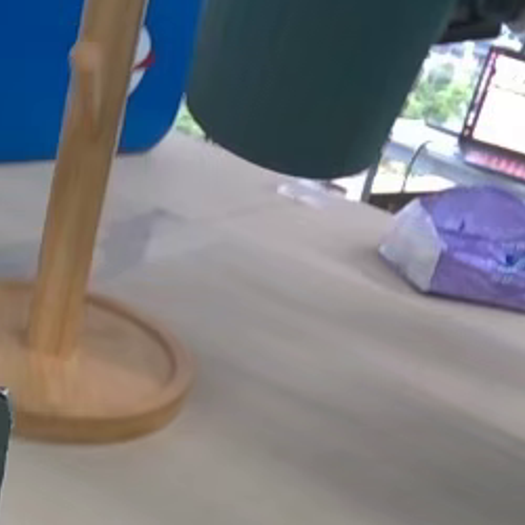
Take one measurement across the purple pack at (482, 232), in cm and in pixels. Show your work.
Actual size ≈ 8.3 cm
Opposite edges: (468, 303), (491, 188)
Size in the image = sqrt((491 - 468)^2 + (303 - 188)^2) = 117 px
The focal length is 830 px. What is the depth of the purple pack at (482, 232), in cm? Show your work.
Depth = focal length * actual size / size in the image = 830 * 8.3 / 117 = 58.9 cm
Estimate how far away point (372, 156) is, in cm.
30.5
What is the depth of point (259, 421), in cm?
35.3
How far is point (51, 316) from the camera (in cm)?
32.8
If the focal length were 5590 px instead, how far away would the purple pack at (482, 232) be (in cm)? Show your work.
Depth = focal length * actual size / size in the image = 5590 * 8.3 / 117 = 396.6 cm
